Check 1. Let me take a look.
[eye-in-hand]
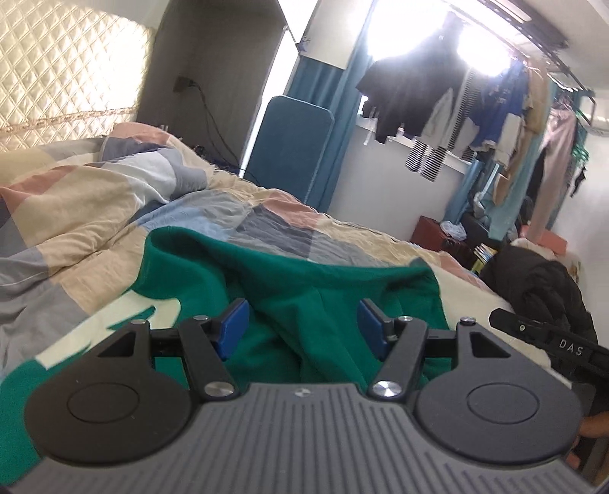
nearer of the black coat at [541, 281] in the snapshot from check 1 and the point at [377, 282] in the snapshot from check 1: point at [377, 282] in the snapshot from check 1
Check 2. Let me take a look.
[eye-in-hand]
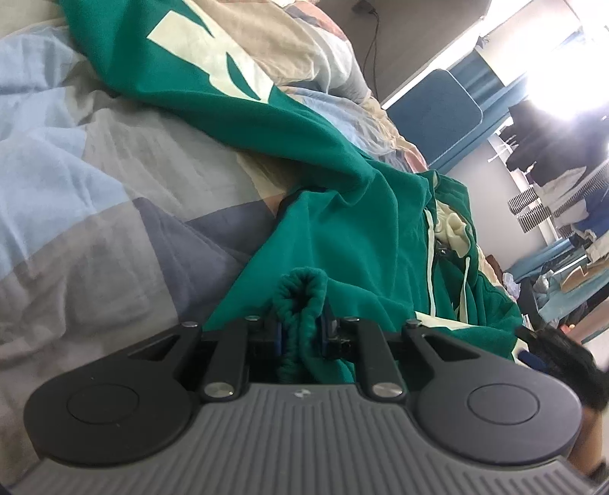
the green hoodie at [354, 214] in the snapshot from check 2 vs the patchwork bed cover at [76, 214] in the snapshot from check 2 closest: patchwork bed cover
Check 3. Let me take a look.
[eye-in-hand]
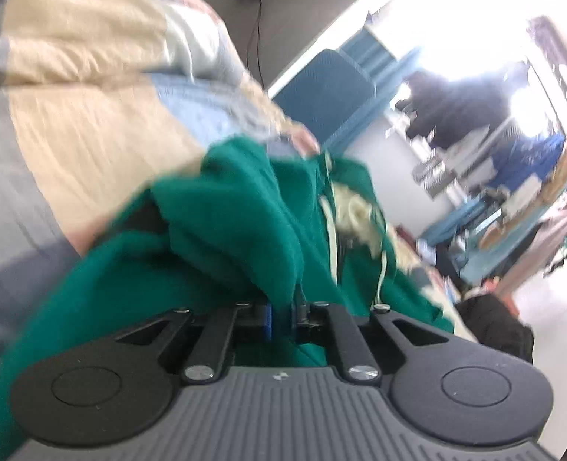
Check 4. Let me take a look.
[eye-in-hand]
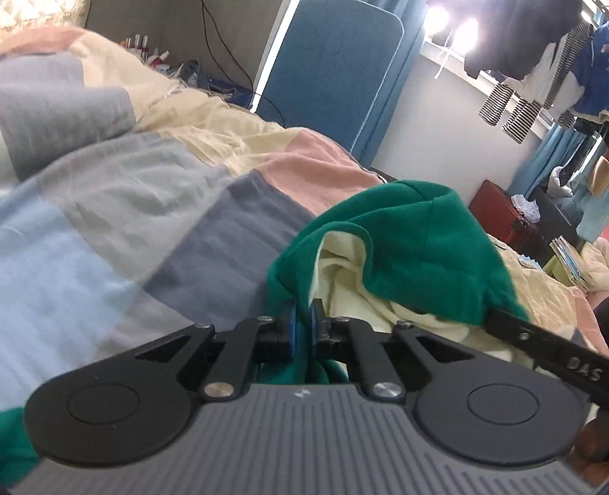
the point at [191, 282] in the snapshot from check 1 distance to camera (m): 0.362
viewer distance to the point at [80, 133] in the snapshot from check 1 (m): 0.705
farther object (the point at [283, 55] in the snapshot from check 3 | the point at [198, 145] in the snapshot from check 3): point at [283, 55] in the snapshot from check 3
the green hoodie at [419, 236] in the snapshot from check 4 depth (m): 0.183
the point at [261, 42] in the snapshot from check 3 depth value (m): 1.184
